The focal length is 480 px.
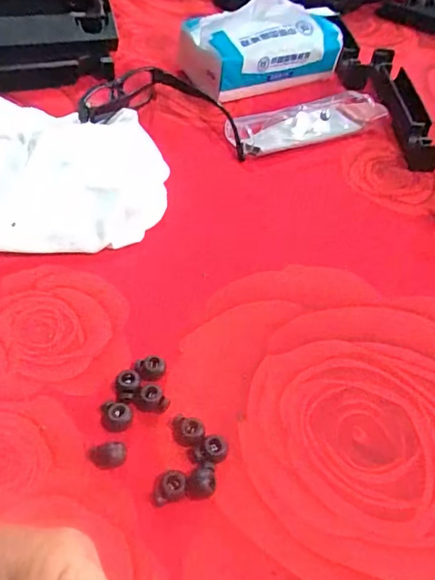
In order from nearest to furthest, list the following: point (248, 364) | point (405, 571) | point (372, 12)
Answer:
point (405, 571)
point (248, 364)
point (372, 12)

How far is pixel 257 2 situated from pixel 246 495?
0.453 m

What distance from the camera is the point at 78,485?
0.840ft

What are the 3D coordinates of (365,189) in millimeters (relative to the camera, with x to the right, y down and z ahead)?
(132, -89, 428)

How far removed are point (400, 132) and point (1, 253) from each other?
378 mm

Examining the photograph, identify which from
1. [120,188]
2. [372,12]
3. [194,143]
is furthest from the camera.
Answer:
[372,12]

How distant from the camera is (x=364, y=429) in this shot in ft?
0.948

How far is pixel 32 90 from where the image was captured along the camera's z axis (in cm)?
48.6

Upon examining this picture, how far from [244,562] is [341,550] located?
0.167ft

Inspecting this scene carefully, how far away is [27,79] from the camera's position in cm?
48.1

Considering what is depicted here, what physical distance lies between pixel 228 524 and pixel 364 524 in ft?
0.240

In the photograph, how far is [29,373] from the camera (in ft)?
0.965

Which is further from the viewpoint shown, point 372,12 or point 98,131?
point 372,12

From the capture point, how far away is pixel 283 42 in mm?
487

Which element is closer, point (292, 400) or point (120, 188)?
point (292, 400)

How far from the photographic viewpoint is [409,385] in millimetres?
309

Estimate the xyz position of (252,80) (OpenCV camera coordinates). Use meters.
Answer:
(0.035, -0.214, 0.493)

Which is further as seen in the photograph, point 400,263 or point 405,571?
point 400,263

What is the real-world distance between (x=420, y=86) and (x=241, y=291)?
369 millimetres

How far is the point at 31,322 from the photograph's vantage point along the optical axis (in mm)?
316

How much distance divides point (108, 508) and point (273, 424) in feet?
0.343

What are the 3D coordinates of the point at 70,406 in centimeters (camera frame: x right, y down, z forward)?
(-8.7, 7.0, 28.4)

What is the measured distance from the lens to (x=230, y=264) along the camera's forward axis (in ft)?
1.193
